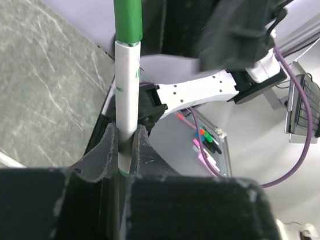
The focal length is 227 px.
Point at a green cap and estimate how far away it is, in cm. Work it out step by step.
Position in the image: (127, 2)
Endpoints: (114, 6), (141, 4)
Size in the image = sqrt((141 - 114)^2 + (6 - 4)^2) = 27 px
True size: about 1.1 cm
Distance = focal length * true size / size in the image = 227 * 1.1 / 27 = 9.2 cm
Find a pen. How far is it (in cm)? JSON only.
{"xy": [127, 87], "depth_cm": 11.2}
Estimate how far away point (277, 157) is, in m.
1.105
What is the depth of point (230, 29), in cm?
13.9
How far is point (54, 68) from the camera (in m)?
0.516
